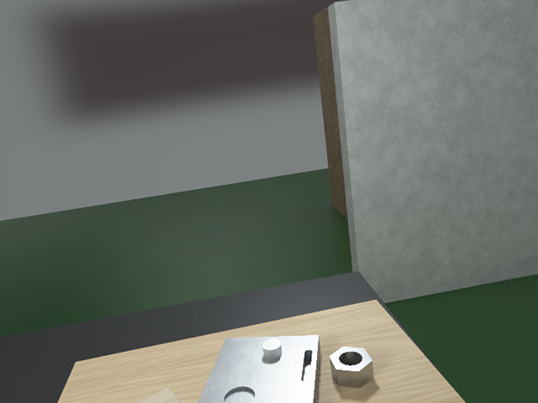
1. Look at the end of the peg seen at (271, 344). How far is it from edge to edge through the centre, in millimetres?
21
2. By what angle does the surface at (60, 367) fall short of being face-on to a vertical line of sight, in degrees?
0
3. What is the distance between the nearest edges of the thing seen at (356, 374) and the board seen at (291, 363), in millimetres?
13
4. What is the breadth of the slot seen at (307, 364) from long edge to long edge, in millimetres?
9
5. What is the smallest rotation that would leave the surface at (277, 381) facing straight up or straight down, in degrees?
0
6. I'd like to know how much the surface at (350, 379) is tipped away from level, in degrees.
90
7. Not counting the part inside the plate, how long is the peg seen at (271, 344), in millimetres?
11
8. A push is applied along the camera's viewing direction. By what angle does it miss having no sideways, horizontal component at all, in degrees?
75
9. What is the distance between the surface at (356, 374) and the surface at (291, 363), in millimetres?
68
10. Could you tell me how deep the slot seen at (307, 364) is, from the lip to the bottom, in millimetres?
13
